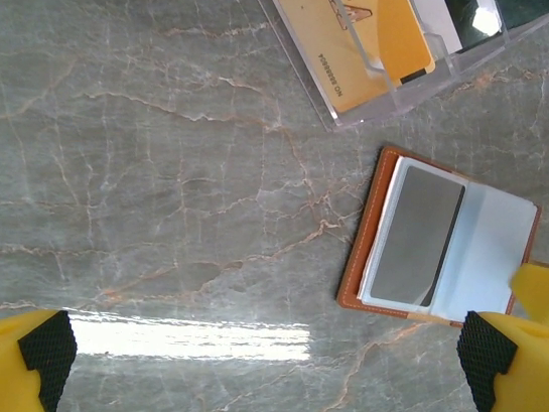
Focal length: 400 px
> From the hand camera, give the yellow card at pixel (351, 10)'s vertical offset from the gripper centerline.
6.4cm up relative to the gripper axis.
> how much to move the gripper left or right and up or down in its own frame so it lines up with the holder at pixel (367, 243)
You'd move 6.3cm right and 6.9cm down.
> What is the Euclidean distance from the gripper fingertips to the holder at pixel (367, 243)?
16.6cm in a straight line.
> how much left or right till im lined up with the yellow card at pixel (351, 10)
For the yellow card at pixel (351, 10): 4.1cm right.
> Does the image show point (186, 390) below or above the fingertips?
In the image, point (186, 390) is below the fingertips.
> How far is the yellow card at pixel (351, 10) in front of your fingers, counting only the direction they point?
I'd say 14.4cm.
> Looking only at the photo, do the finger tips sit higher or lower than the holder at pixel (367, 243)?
The finger tips are lower in the photo.
